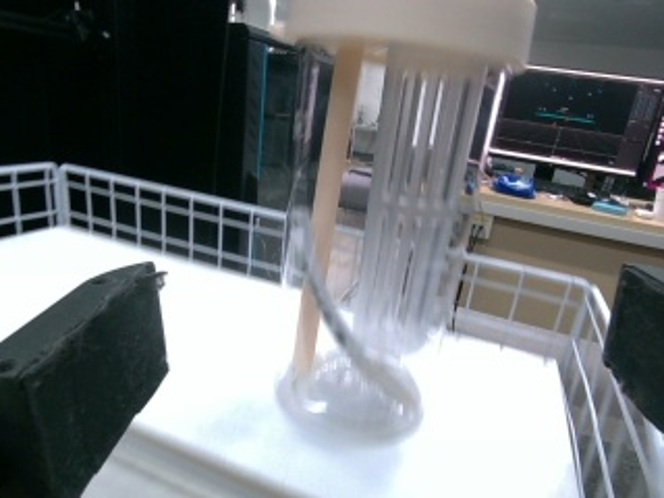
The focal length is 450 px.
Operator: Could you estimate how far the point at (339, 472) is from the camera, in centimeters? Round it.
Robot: 17 cm
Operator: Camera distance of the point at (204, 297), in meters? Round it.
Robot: 0.29 m
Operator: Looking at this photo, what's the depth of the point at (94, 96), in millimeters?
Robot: 1421 mm
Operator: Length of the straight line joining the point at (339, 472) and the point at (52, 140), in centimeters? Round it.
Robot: 153 cm
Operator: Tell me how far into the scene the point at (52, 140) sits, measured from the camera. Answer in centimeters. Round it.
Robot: 138 cm
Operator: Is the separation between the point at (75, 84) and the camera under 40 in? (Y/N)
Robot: N
